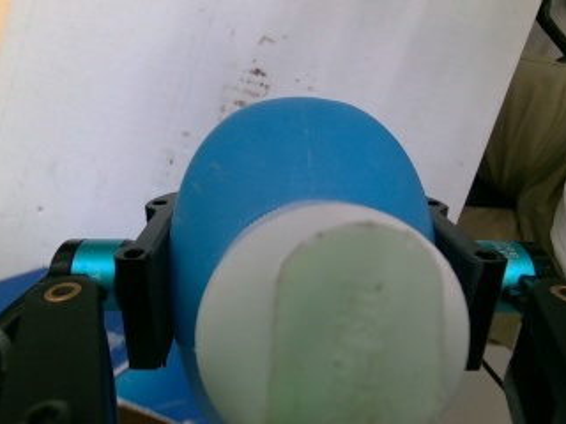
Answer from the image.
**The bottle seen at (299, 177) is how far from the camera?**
The bottle seen at (299, 177) sits about 7.9 cm away.

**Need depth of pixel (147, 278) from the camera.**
Close to 7.7 cm.

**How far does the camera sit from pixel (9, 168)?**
Its depth is about 37.7 cm.

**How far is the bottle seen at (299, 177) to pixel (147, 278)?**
roughly 3.8 cm

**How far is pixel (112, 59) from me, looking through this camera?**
It's about 37.3 cm away.

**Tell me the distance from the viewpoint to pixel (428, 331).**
6.0 cm.

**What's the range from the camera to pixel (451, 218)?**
About 39.0 cm.

